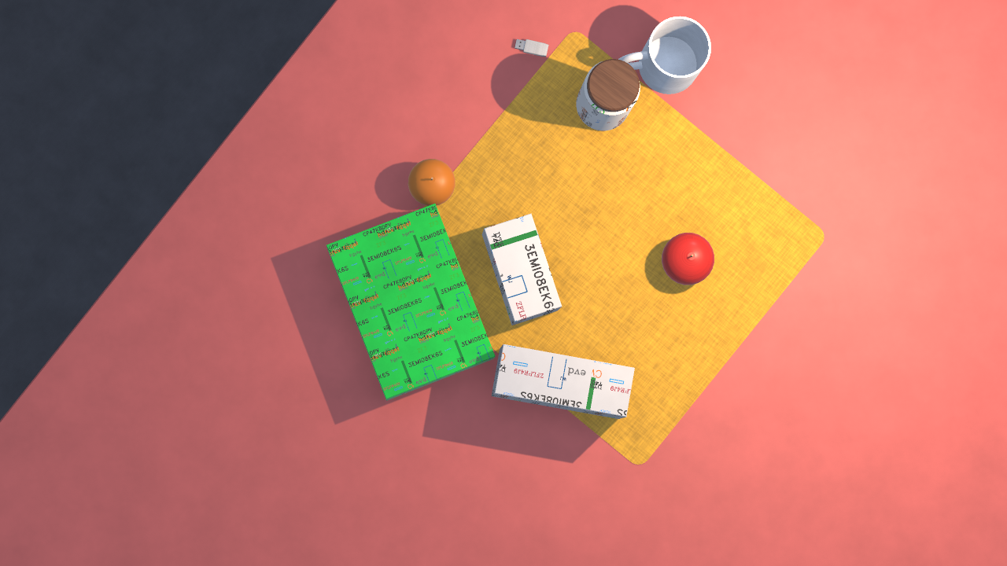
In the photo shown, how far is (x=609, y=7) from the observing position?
2.68 meters

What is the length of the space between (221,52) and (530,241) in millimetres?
1055

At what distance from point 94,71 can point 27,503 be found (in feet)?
3.46

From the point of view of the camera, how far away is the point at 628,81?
8.282 feet

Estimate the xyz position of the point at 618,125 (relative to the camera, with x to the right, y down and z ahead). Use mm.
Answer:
(149, -204, 2648)

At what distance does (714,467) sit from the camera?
2.63 metres

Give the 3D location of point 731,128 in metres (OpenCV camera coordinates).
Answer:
(0.297, -0.202, 2.670)

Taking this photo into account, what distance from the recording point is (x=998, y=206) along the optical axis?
8.786ft

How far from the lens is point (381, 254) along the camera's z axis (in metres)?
2.57

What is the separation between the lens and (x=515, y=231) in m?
2.57

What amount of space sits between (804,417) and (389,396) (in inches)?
21.15

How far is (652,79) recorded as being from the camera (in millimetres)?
2627

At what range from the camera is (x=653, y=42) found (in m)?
2.67

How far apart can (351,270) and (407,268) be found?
0.233ft

